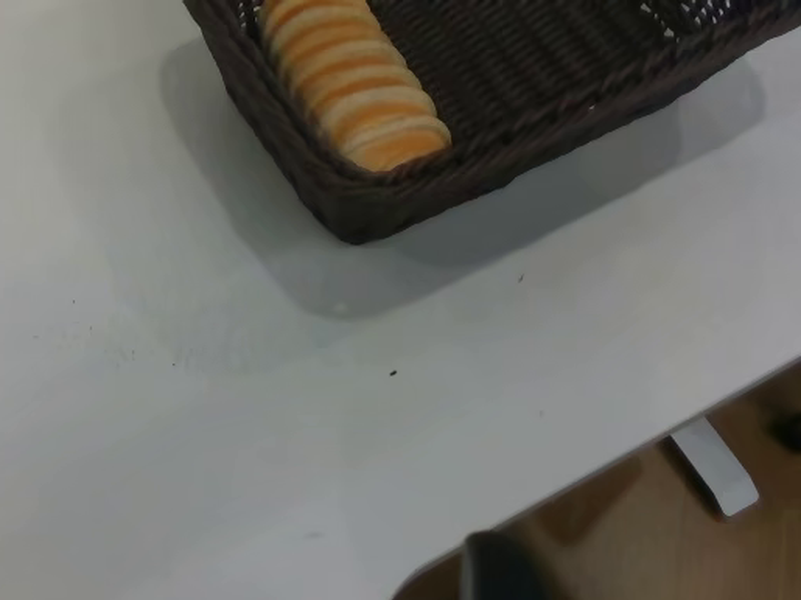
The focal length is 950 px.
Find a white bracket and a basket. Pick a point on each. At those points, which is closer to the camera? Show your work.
White bracket: at (716, 465), depth ≈ 134.9 cm
Basket: at (335, 187), depth ≈ 39.6 cm
Depths: 39.6 < 134.9
Closer to the camera: basket
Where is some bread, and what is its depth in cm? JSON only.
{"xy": [350, 78], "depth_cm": 45.6}
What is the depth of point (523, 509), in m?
0.443
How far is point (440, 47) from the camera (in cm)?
54.2
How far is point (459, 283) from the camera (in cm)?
49.1
